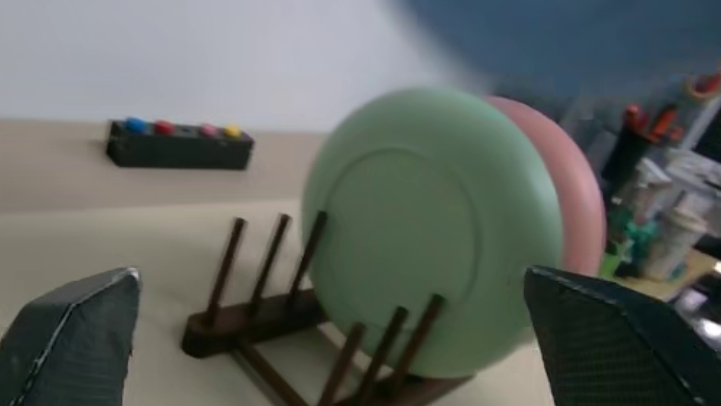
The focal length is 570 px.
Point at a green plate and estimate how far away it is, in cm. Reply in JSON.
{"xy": [438, 197], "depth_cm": 30.5}
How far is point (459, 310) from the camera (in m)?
0.309
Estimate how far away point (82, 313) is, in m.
0.078
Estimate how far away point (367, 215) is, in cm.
33.6
